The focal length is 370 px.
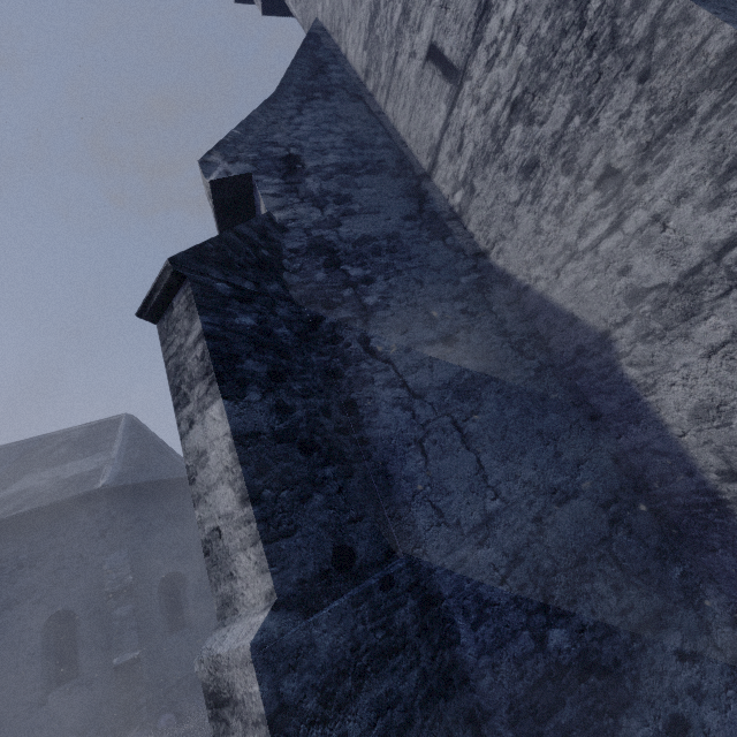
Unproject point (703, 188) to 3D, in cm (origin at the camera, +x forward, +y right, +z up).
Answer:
(252, 229, 123)

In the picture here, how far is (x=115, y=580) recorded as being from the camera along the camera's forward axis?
11.0 meters

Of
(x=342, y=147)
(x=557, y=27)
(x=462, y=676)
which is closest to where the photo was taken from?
(x=462, y=676)

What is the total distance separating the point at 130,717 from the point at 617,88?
599 inches

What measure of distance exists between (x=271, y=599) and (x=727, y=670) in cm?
352

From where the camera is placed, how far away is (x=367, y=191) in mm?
4844

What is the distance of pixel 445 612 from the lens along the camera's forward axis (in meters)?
2.69

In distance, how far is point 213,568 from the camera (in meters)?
2.29

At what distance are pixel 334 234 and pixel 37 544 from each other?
14.5 metres

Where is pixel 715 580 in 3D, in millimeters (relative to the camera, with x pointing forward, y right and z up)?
(3119, 2939, -1798)

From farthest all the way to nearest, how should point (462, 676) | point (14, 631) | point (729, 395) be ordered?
point (14, 631)
point (729, 395)
point (462, 676)

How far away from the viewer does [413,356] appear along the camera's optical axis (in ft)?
12.2

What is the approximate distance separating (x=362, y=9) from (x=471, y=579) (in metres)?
7.72

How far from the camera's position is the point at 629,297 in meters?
3.16

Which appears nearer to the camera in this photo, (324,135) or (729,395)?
(729,395)

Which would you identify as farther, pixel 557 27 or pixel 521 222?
pixel 521 222

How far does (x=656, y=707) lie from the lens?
8.60 ft

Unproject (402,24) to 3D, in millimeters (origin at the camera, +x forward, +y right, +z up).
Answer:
(4898, 452, 4569)

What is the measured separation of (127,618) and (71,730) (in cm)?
289

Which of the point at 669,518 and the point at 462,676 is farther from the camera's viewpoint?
the point at 669,518

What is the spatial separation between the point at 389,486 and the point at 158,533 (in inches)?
542

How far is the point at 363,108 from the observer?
581cm

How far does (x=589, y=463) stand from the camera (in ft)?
11.3
